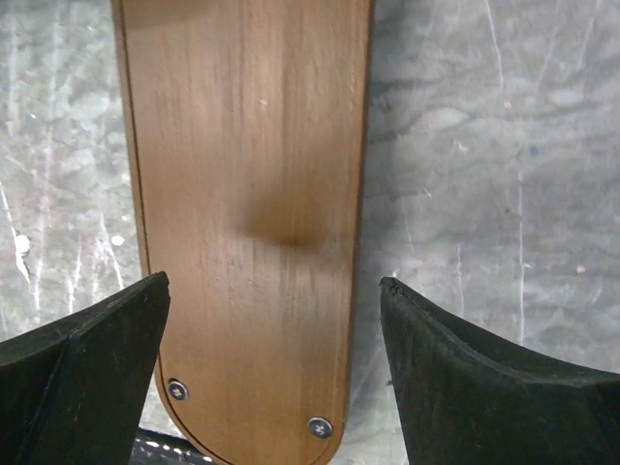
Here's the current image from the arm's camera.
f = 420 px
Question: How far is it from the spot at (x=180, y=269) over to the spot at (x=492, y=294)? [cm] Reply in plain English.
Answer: In the real scene, the spot at (x=180, y=269) and the spot at (x=492, y=294) are separated by 13.4 centimetres, point to point.

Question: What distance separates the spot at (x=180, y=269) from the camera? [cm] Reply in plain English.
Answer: The spot at (x=180, y=269) has a depth from the camera of 18.7 centimetres.

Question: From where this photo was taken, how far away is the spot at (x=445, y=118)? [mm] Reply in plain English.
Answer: The range from the camera to the spot at (x=445, y=118) is 161 millimetres.

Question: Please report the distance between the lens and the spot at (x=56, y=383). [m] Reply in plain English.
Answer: The spot at (x=56, y=383) lies at roughly 0.076 metres from the camera.

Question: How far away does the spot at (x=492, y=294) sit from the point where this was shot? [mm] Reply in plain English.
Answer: The spot at (x=492, y=294) appears at a camera distance of 176 millimetres.

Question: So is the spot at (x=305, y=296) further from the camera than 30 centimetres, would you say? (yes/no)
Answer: no

